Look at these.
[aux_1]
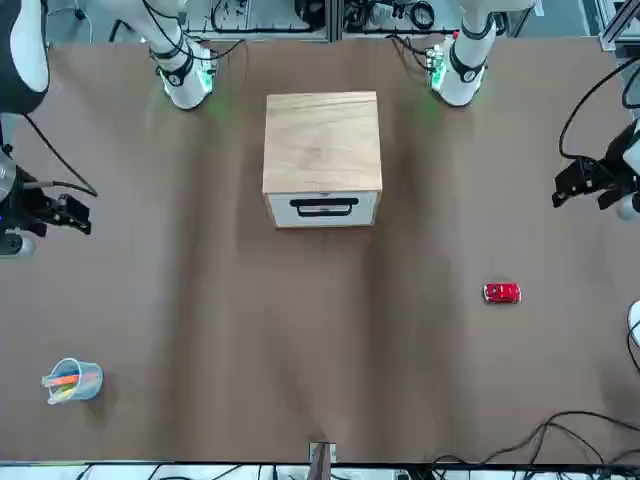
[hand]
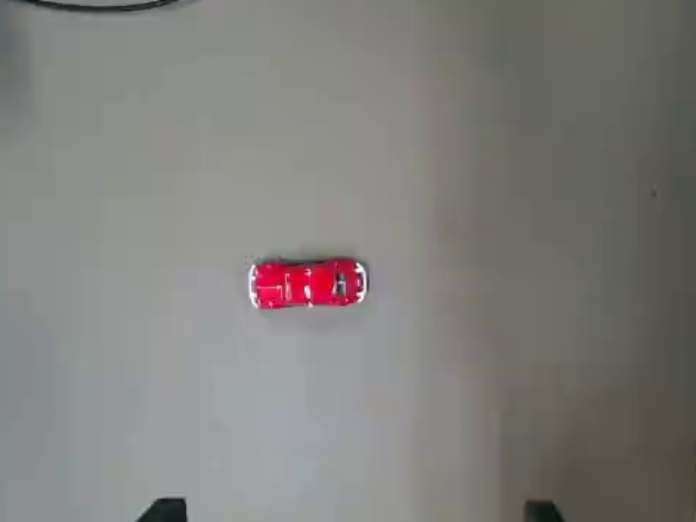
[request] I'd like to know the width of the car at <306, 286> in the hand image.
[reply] 4.5cm
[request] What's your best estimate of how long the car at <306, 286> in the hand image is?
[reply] 11.8cm
